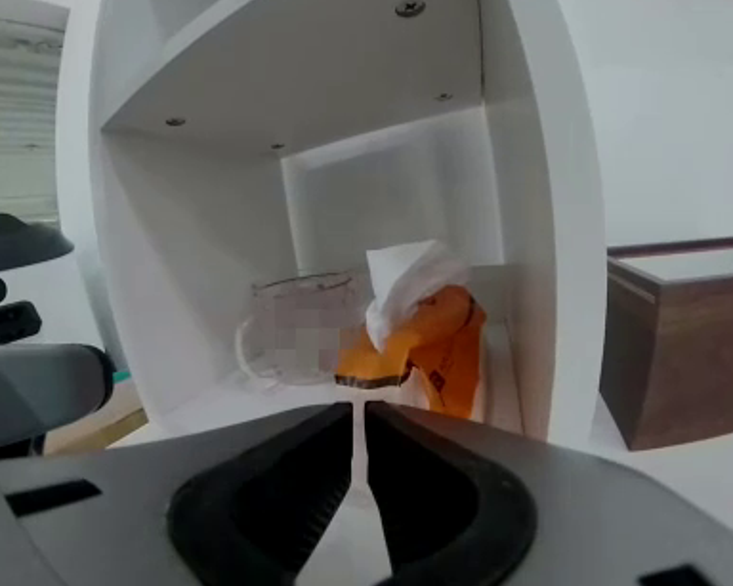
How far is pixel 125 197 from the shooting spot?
6.73 inches

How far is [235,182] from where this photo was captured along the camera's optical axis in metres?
0.275

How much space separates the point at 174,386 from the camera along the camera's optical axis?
0.702 feet

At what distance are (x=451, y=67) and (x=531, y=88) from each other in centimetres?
14.2

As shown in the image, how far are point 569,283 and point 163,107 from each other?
0.243 metres

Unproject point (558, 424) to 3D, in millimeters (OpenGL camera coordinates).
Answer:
(63, -45, -82)

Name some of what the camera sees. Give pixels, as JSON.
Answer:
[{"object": "glass cup", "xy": [296, 327]}]

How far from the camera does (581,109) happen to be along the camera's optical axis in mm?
57

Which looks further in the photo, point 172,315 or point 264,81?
point 172,315

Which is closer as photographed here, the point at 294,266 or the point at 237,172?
the point at 237,172

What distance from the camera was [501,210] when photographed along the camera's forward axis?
0.876 ft

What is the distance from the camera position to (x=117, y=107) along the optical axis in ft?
0.424

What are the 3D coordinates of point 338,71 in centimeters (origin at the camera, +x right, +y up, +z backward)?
(-1.8, 14.4, -15.6)

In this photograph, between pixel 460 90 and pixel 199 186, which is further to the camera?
pixel 199 186

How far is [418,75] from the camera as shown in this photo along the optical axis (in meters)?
0.172

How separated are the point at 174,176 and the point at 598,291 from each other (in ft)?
0.945

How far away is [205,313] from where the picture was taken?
244 millimetres

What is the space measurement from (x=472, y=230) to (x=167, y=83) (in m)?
0.298
